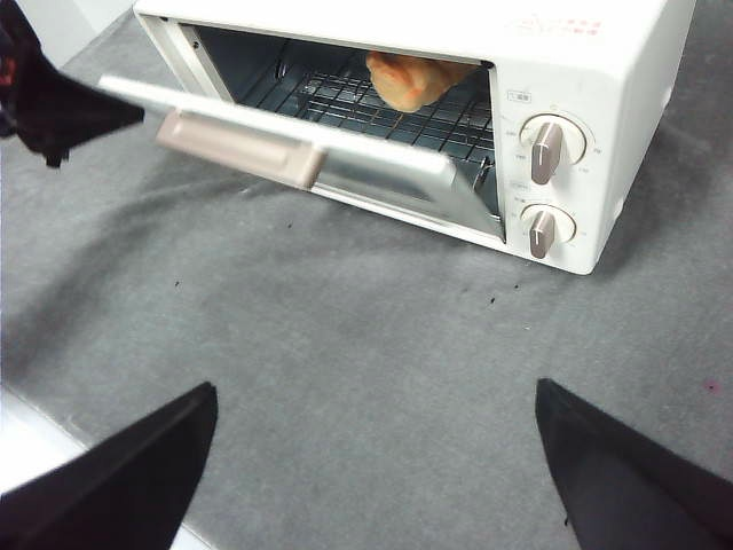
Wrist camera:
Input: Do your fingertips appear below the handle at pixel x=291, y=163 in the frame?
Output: Yes.
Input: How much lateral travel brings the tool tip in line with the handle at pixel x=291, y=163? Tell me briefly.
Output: Roughly 5.4 centimeters left for the handle.
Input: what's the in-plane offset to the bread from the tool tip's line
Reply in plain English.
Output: Needs 2.2 centimeters right and 6.5 centimeters up to point at the bread.
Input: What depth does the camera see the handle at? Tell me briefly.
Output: About 33.0 centimeters from the camera.
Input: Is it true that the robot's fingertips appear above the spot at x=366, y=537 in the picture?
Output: Yes.
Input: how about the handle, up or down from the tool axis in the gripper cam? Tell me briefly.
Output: Should be up.
